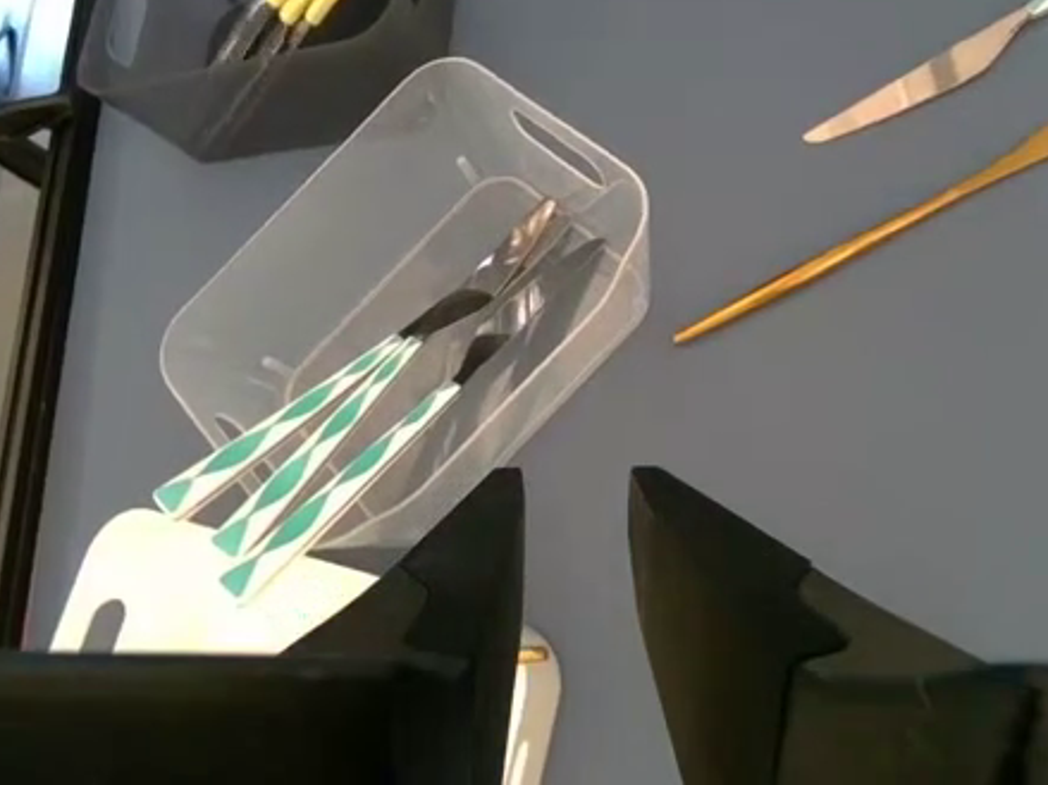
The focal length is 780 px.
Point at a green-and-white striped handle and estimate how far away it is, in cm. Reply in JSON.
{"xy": [316, 514], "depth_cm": 28.3}
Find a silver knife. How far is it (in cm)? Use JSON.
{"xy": [975, 53], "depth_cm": 35.1}
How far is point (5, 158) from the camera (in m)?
0.533
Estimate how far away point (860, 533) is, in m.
0.303
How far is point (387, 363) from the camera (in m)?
0.329
